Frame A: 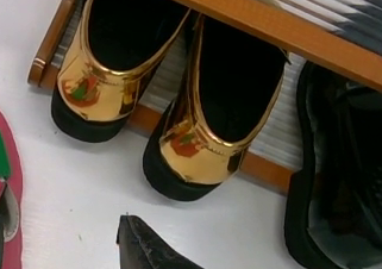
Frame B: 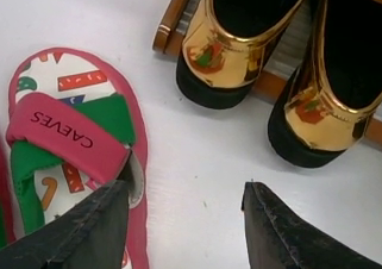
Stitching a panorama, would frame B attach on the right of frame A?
No.
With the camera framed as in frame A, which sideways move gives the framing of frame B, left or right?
Left.
